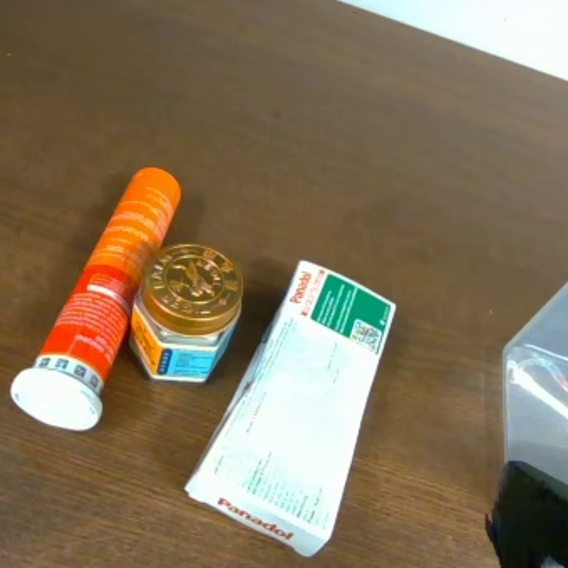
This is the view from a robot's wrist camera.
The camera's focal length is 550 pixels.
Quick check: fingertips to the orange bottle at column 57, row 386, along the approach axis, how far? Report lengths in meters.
around 0.09 m

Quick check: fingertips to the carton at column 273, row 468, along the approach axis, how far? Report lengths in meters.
around 0.08 m

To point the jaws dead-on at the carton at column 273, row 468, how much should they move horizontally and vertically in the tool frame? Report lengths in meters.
0.01 m right, 0.07 m down

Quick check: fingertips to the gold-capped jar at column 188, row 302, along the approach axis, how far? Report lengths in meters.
around 0.11 m

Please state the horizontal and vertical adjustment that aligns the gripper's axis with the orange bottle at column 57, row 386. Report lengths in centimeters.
6 cm left, 4 cm down

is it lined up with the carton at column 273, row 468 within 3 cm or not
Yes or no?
no

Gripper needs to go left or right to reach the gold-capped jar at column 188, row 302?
left

